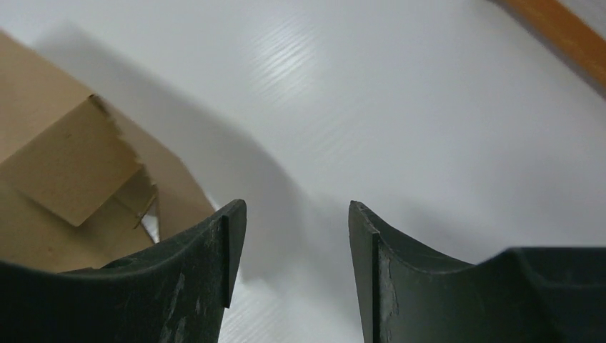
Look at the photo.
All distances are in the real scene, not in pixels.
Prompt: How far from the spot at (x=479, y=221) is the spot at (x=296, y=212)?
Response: 12.6 cm

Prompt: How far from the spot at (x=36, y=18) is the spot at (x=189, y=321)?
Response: 32.2 cm

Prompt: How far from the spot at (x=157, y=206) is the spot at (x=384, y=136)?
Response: 16.9 cm

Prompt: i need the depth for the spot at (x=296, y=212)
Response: 21.9 cm

